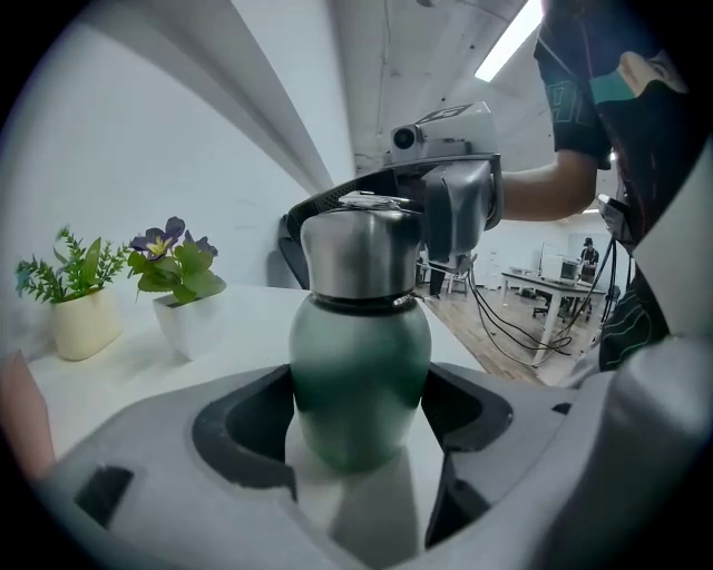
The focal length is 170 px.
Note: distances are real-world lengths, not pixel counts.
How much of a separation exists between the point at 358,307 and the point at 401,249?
0.108ft

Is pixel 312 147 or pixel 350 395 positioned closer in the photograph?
pixel 350 395

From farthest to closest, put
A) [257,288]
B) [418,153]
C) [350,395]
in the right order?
[257,288] > [418,153] > [350,395]

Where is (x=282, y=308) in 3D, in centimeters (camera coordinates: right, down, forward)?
(-14.3, 5.2, 31.6)

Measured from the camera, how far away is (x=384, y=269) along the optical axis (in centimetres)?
7.2

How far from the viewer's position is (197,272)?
0.127m

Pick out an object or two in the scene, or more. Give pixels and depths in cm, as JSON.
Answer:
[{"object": "travel cup", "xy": [359, 345], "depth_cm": 7.3}]

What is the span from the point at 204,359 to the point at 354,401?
0.183m

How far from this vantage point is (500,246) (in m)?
2.755

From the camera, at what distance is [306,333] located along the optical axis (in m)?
0.081

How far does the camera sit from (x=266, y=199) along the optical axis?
2.250 feet

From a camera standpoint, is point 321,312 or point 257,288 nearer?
point 321,312

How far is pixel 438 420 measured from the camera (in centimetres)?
7.8

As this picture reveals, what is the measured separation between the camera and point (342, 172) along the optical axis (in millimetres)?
1807

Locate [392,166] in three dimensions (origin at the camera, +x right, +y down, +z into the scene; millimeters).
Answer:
(32, -97, 122)

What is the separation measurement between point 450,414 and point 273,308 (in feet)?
1.063

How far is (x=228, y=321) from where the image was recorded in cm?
23.8
